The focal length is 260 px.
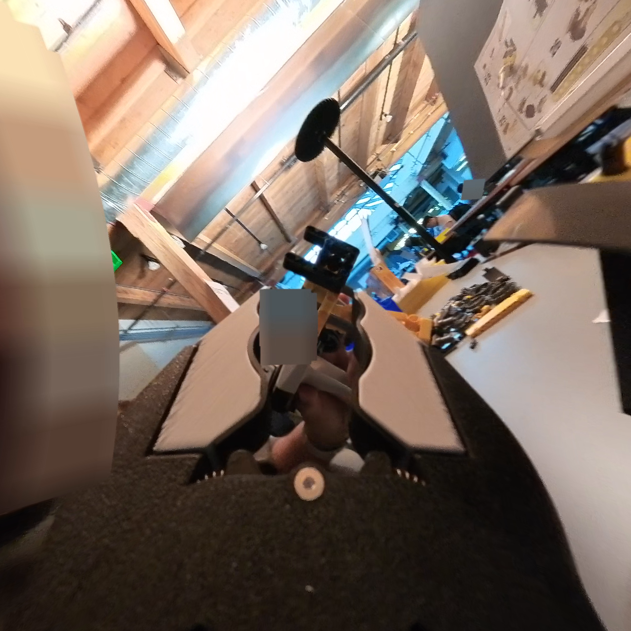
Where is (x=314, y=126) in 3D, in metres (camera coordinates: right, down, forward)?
(-0.007, -1.195, 1.672)

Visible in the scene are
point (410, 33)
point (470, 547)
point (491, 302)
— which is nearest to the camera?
point (470, 547)

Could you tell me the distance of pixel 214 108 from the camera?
1988 mm

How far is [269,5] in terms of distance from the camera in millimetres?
1775

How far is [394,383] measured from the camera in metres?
0.079

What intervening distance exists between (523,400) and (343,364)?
0.490ft

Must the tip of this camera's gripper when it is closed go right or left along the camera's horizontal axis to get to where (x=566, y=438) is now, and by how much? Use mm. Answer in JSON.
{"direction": "right", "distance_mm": 149}

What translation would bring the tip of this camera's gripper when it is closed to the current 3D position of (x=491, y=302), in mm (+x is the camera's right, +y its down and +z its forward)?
(274, -6, 260)

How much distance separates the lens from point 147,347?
13.382 ft

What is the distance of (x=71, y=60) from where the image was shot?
1.819 metres

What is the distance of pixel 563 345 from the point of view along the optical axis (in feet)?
0.723

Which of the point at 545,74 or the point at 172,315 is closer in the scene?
the point at 545,74

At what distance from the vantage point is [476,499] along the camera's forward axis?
0.054 m

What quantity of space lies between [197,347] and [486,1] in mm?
452

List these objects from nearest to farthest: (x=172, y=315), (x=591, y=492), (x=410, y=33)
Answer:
(x=591, y=492) < (x=410, y=33) < (x=172, y=315)

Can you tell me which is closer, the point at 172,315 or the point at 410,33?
the point at 410,33

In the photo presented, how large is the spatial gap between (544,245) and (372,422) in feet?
1.763

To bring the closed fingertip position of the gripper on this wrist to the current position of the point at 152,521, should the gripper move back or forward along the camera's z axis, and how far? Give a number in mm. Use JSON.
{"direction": "back", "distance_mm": 106}

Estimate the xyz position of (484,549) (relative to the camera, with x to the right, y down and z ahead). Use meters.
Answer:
(0.028, 0.039, 0.044)

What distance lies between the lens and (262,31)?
1.816 meters

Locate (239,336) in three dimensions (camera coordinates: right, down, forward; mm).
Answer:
(-28, 8, 97)

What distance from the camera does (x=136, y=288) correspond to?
3.837m

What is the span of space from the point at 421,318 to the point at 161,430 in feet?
0.524

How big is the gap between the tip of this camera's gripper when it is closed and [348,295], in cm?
4.0

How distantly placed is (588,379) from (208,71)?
254.2 centimetres

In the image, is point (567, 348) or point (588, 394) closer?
point (588, 394)

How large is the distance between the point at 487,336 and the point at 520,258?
0.785 ft
